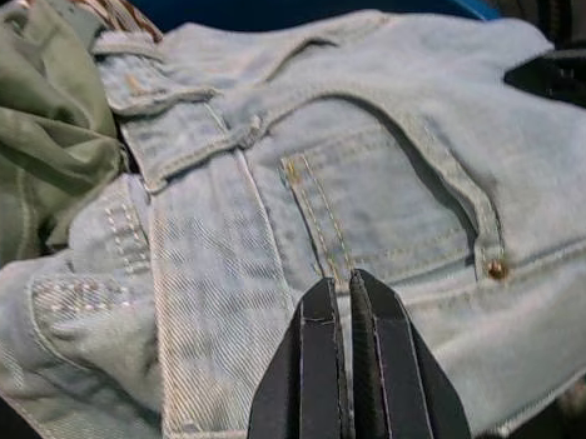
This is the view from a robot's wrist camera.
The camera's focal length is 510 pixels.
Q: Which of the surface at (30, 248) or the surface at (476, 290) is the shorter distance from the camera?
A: The surface at (476, 290)
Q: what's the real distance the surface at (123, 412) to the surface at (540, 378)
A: 130 mm
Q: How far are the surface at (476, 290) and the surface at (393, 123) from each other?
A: 67 mm
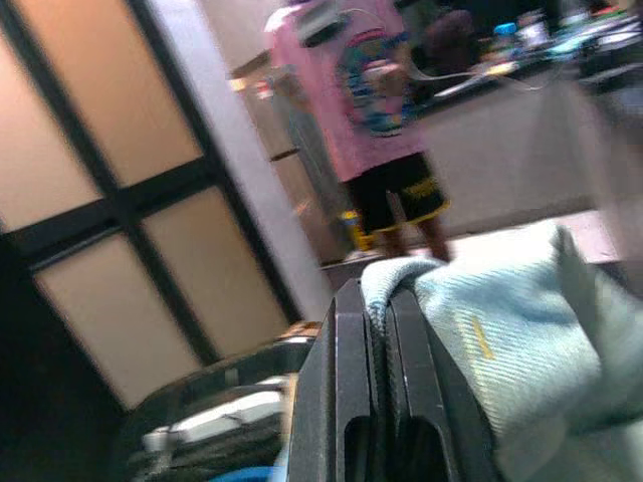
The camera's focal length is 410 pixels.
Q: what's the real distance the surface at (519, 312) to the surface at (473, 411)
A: 31 mm
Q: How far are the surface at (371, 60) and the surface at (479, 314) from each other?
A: 1127 mm
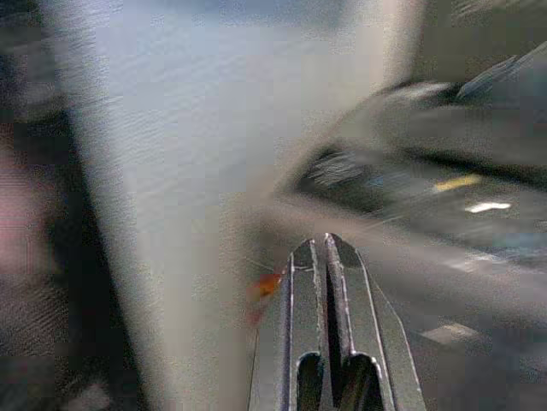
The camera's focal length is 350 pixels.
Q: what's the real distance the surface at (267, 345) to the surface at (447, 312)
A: 230 mm
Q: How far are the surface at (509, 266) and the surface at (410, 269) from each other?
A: 68 mm
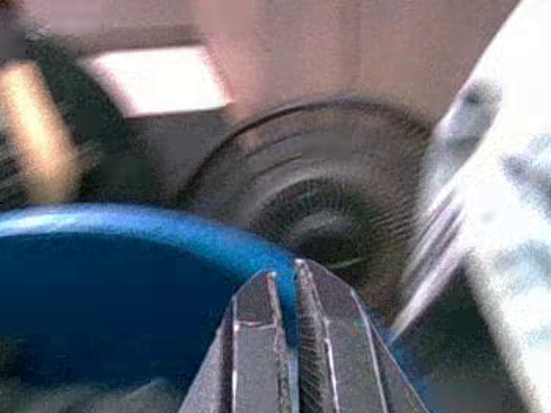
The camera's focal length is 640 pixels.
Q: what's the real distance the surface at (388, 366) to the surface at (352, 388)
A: 8 mm
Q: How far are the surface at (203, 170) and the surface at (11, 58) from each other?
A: 272 mm
